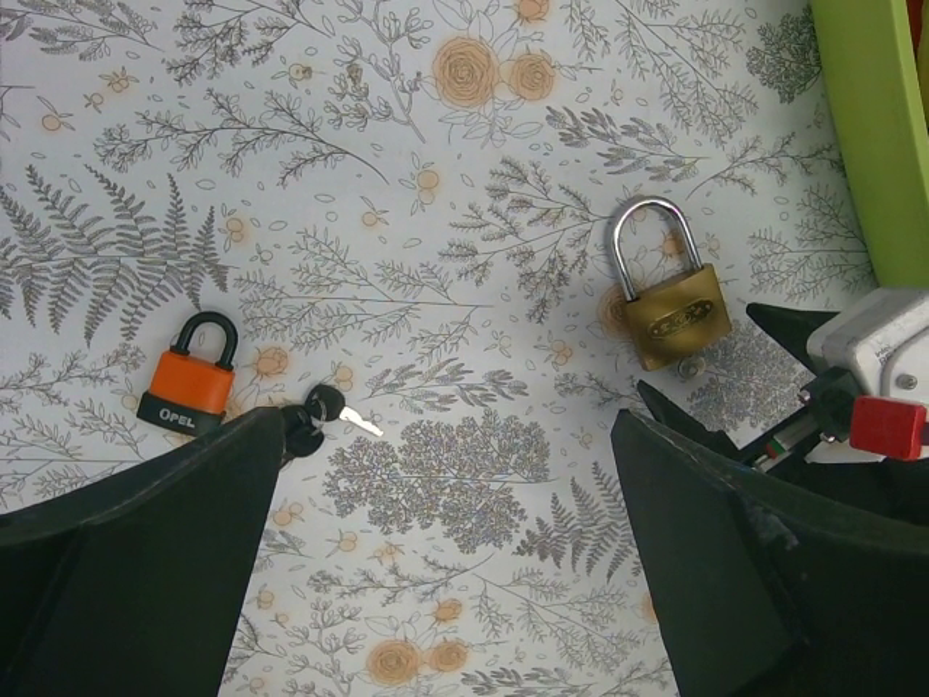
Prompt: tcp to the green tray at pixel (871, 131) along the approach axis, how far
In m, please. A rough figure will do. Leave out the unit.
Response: 0.24

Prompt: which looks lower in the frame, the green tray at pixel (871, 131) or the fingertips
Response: the fingertips

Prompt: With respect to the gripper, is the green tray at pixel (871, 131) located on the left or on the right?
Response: right

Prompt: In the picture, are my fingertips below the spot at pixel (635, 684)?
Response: no

